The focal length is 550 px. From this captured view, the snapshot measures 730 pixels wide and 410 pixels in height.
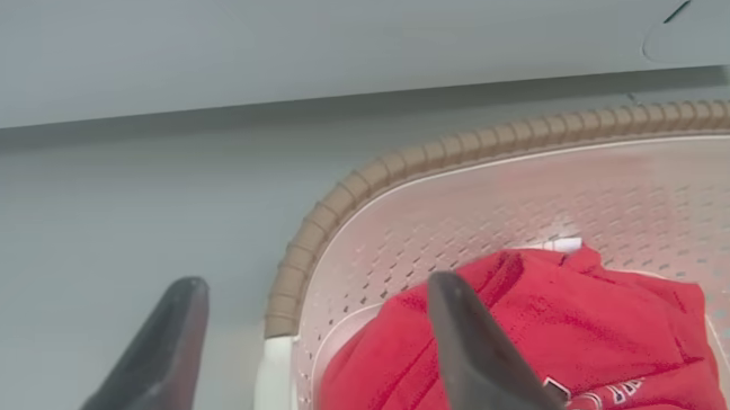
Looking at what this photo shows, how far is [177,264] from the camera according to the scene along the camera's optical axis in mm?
288

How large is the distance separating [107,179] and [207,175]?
5.4 centimetres

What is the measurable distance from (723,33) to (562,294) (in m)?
0.184

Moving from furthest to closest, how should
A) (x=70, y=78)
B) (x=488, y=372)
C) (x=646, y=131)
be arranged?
(x=70, y=78)
(x=646, y=131)
(x=488, y=372)

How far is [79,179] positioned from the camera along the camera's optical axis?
292mm

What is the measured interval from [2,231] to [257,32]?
17.0cm

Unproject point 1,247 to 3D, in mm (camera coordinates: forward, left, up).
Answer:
(273, 190, -22)

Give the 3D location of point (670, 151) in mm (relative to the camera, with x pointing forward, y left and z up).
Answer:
(211, -113, 19)

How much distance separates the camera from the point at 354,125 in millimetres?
335

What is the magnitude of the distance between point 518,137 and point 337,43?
0.406ft

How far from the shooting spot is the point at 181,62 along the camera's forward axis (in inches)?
10.44

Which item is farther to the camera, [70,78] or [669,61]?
[669,61]

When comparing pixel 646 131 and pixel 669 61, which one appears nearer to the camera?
pixel 646 131

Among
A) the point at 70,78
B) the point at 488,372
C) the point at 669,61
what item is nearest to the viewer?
the point at 488,372

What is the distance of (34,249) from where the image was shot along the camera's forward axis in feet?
0.904

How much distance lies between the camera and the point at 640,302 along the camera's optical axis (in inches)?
9.59

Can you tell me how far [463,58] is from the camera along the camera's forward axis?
0.981 ft

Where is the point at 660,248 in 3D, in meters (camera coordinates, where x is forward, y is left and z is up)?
(0.297, -0.156, -0.024)

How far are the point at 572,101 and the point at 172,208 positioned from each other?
0.847 feet

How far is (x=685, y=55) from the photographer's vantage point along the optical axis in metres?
0.326

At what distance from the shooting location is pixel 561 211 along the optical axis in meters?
0.250

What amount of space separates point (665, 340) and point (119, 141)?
0.954 ft

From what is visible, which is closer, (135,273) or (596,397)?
(596,397)
